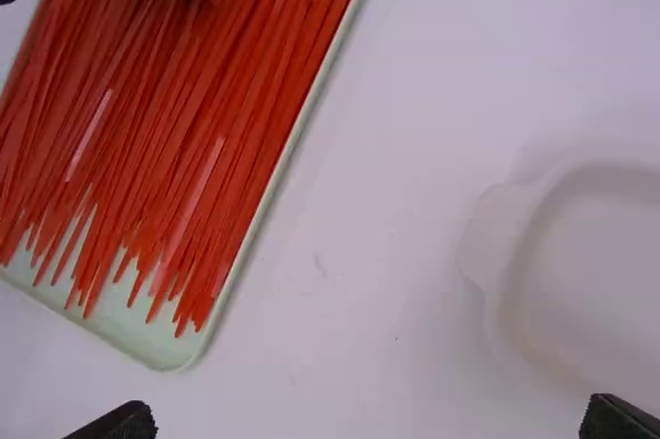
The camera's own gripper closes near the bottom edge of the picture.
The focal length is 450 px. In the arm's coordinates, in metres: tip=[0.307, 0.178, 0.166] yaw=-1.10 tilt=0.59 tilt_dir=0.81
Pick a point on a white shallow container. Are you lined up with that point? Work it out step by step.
White shallow container: at (597, 260)
Spot straight below the gripper: (439, 344)
Error right in the image ≈ 0.097 m
Error up in the image ≈ 0.053 m
Image right, in the arm's axes = (cos(yaw), sin(yaw)) = (cos(-1.10), sin(-1.10)) = (0.454, -0.891)
Image up, in the arm's axes = (-sin(yaw), cos(yaw)) = (0.891, 0.454)
Move = error right × image right + error up × image up = 0.097 × (0.454, -0.891) + 0.053 × (0.891, 0.454) = (0.091, -0.062) m
Target = tip + move = (0.307, 0.178) + (0.091, -0.062) = (0.398, 0.116) m
Length of the move = √(0.091² + (-0.062)²) = 0.110 m
Lined up (within 0.02 m)? 0.110 ≥ 0.02, so no
